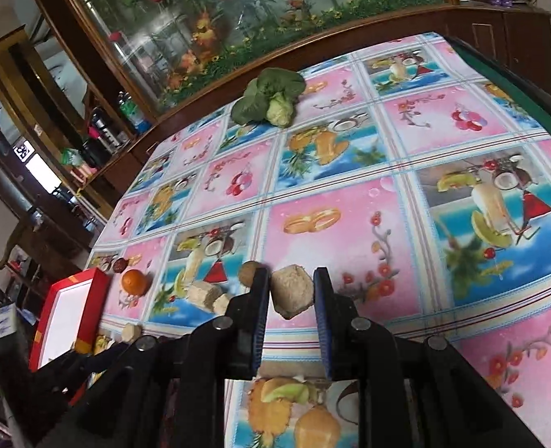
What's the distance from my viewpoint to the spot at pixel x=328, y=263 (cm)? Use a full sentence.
From the lens, the spot at pixel x=328, y=263 is about 19.0 cm away.
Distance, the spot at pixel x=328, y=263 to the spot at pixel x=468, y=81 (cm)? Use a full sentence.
The distance of the spot at pixel x=328, y=263 from the spot at pixel x=468, y=81 is about 32.6 cm.
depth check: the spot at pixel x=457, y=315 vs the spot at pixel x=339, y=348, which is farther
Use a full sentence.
Between the spot at pixel x=339, y=348 and the spot at pixel x=457, y=315, the one that lies farther from the camera is the spot at pixel x=457, y=315.
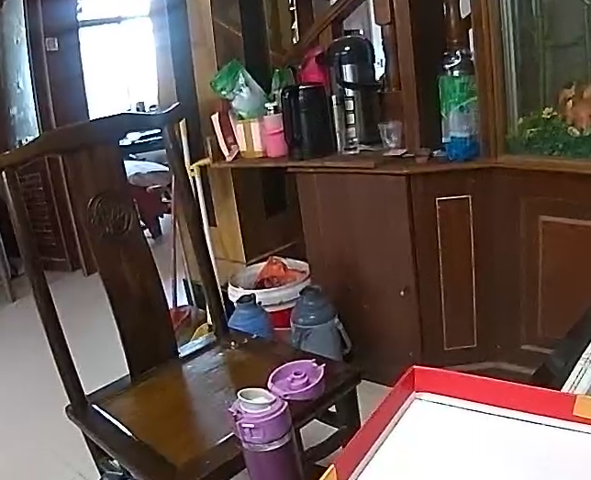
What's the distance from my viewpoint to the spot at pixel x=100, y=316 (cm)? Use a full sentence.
From the lens, the spot at pixel x=100, y=316 is about 284.7 cm away.
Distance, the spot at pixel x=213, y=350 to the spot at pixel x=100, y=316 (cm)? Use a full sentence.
The distance of the spot at pixel x=213, y=350 from the spot at pixel x=100, y=316 is about 187.7 cm.
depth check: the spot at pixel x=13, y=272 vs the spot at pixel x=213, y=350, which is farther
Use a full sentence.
Between the spot at pixel x=213, y=350 and the spot at pixel x=13, y=272, the one that lies farther from the camera is the spot at pixel x=13, y=272.
